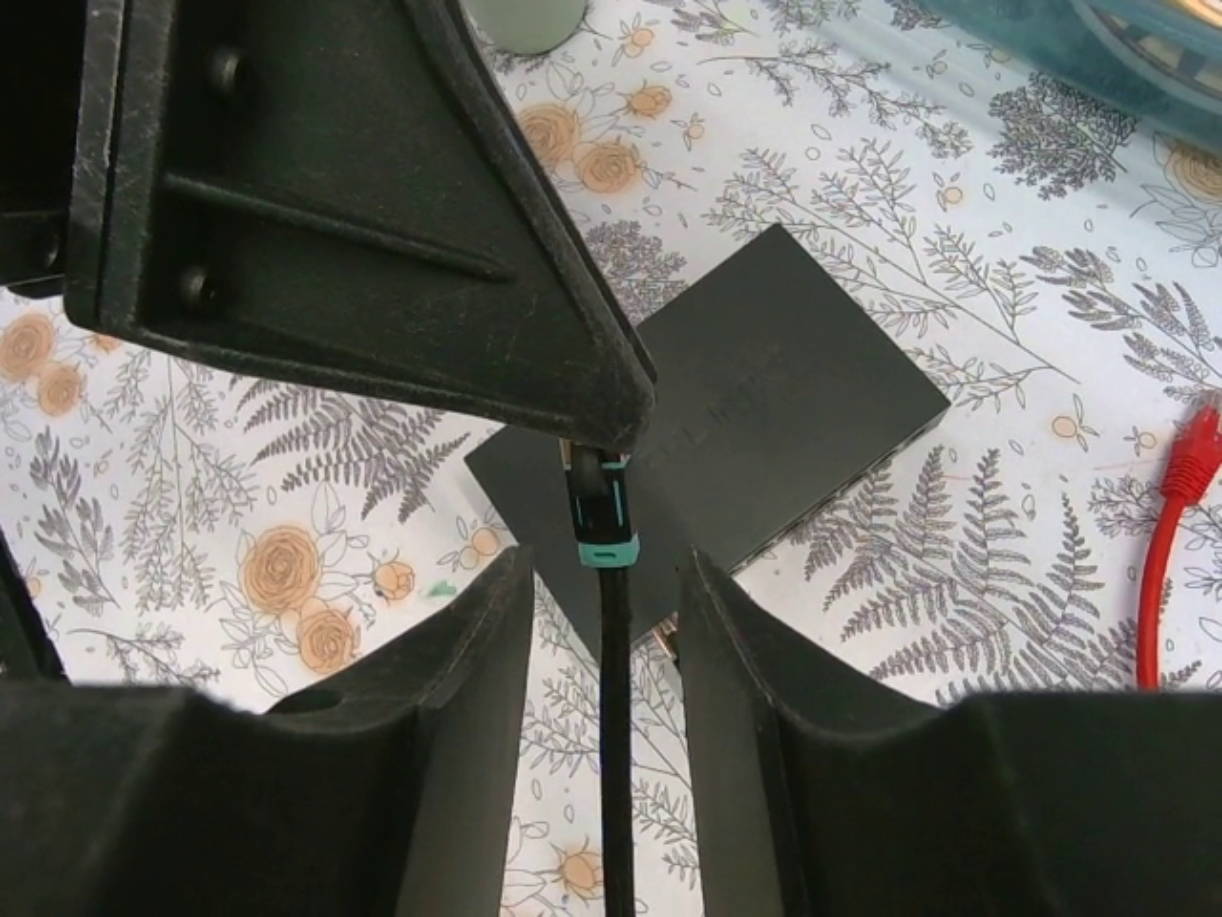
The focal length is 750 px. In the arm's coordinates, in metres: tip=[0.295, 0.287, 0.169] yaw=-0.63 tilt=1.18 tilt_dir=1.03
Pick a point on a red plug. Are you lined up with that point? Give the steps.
Red plug: at (1190, 488)
Going straight down, the gripper lands at: (604, 563)
Gap right in the picture: about 0.174 m
Gap up in the picture: about 0.044 m
Picture right, in the arm's axes = (cos(yaw), sin(yaw)) = (cos(-0.63), sin(-0.63)) = (0.808, -0.589)
Picture up, in the arm's axes = (-sin(yaw), cos(yaw)) = (0.589, 0.808)
Move = gap right * picture right + gap up * picture up = 0.174 * (0.808, -0.589) + 0.044 * (0.589, 0.808) = (0.167, -0.067) m
Target = tip + move = (0.295, 0.287) + (0.167, -0.067) = (0.462, 0.220) m
Length of the move = sqrt(0.167^2 + (-0.067)^2) = 0.180 m
Lined up (within 0.02 m)? 0.180 >= 0.02, so no
